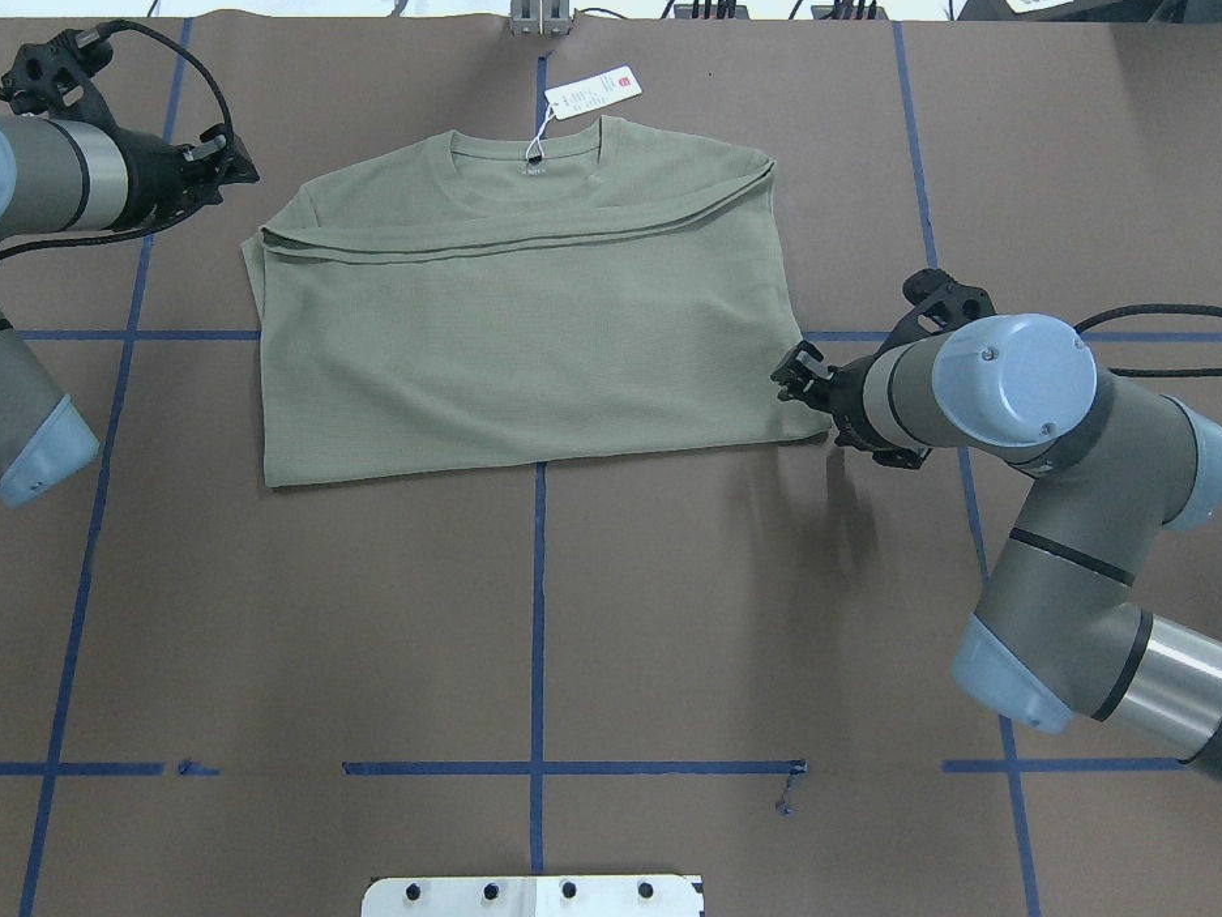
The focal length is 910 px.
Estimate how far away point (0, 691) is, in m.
0.77
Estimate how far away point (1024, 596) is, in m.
0.56
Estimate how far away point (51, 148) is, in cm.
57.8
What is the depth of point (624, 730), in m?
0.77
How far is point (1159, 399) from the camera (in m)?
0.56
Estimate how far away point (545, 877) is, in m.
0.71
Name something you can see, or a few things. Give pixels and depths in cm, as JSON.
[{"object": "aluminium frame post", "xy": [539, 5], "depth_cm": 99.2}, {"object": "white metal mounting plate", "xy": [609, 895], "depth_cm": 70.9}]
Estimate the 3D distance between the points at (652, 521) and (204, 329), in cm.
47.5
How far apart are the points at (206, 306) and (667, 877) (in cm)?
67.0
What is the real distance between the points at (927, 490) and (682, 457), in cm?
23.0
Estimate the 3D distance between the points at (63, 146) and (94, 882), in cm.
55.6
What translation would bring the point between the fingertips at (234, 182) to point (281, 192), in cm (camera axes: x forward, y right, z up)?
12.7, 0.4, 2.6
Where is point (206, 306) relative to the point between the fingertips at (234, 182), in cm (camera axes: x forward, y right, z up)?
7.4, -5.4, -10.1
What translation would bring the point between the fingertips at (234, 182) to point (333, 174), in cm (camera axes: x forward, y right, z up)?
13.1, 5.7, 4.6
